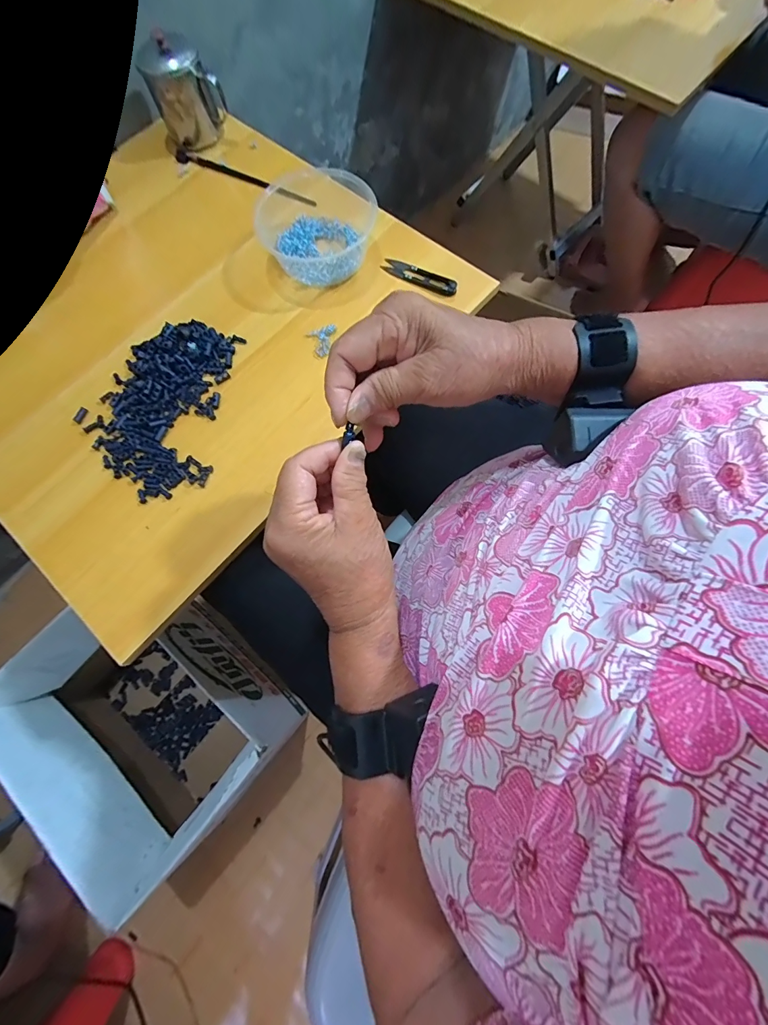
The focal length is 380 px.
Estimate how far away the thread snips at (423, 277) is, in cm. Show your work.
Opposite edges: (381, 265), (456, 292)
True size across the line of sight ~ 10.0 cm
Size in pixels = sqrt((456 - 381)**2 + (292 - 265)**2) = 80 px
Depth = focal length * true size / size in pixels = 380 * 10.0 / 80 = 47.5 cm
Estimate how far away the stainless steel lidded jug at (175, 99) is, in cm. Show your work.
Opposite edges: (156, 32), (212, 146)
True size across the line of sight ~ 17.7 cm
Size in pixels = sqrt((212 - 156)**2 + (146 - 32)**2) = 127 px
Depth = focal length * true size / size in pixels = 380 * 17.7 / 127 = 53.0 cm
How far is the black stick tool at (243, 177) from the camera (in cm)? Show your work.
Opposite edges: (175, 151), (316, 207)
True size across the line of sight ~ 21.5 cm
Size in pixels = sqrt((316 - 175)**2 + (207 - 151)**2) = 152 px
Depth = focal length * true size / size in pixels = 380 * 21.5 / 152 = 53.8 cm
